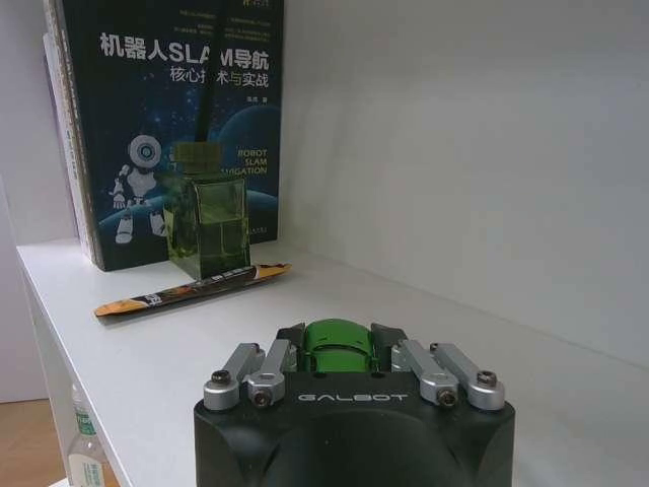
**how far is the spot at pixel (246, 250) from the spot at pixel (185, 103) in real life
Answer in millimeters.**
151 millimeters.

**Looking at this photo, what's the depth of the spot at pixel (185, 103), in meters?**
0.371 meters.

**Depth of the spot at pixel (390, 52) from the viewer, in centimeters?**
30.6 centimeters.

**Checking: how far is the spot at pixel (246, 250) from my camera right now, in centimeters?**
35.3 centimeters.

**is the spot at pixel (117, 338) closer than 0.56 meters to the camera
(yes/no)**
Yes.

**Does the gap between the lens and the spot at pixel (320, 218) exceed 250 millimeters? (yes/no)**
Yes.

